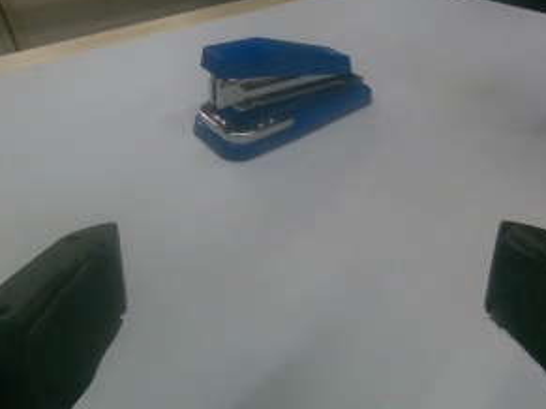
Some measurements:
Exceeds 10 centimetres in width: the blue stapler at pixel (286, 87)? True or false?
False.
